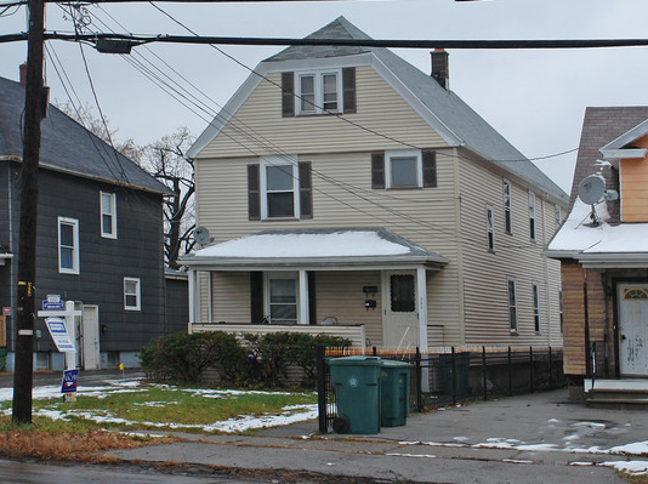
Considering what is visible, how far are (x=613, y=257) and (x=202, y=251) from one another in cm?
1215

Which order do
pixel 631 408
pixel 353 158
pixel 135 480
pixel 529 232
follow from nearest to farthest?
pixel 135 480
pixel 631 408
pixel 353 158
pixel 529 232

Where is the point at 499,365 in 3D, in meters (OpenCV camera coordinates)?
(4.55, 3.21, 28.87)

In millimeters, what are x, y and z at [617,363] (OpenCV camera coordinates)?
(6400, 2650, 24183)

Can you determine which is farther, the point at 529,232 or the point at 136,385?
the point at 529,232

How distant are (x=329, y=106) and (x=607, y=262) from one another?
36.1ft

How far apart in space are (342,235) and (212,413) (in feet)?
37.6

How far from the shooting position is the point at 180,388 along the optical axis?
24317 millimetres

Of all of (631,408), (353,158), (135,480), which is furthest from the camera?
(353,158)

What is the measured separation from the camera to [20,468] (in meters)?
13.8

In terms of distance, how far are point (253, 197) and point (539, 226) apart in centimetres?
1308

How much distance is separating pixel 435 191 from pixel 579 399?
8379 millimetres

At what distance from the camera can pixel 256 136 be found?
31742 mm

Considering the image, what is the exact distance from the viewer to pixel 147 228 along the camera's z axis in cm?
4030

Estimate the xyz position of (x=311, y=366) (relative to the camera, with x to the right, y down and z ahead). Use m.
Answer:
(-0.28, 2.79, 25.12)

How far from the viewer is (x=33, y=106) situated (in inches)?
640

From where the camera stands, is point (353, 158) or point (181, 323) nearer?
point (353, 158)

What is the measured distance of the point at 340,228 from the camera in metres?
30.8

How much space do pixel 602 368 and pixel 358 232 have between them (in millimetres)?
8793

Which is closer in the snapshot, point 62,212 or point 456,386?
point 456,386

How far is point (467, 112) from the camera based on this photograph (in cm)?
3798

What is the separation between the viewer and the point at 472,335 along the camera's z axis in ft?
102

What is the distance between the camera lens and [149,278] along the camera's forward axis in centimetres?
4032
